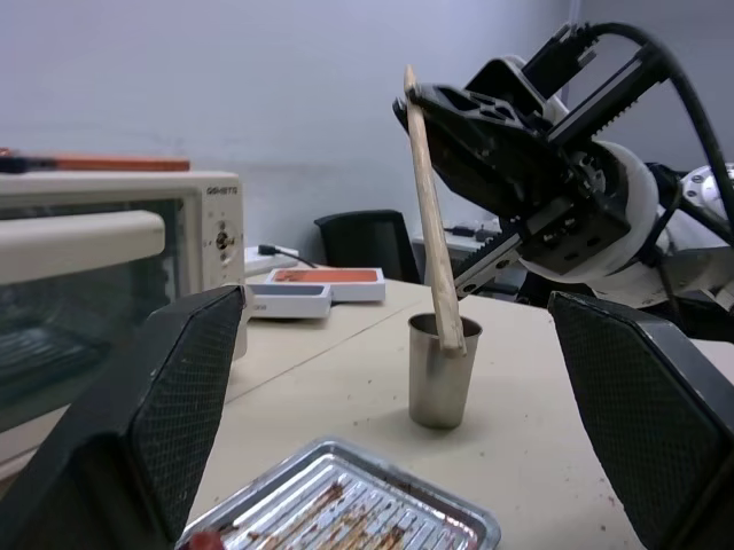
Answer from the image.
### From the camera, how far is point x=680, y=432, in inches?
~2.4 in.

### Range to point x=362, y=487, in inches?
~11.7 in.

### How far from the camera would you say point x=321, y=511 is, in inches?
~10.8 in.

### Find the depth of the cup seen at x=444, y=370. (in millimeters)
~363 mm.

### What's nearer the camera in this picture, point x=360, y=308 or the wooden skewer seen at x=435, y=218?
The wooden skewer seen at x=435, y=218.

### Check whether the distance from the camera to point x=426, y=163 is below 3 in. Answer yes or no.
No.

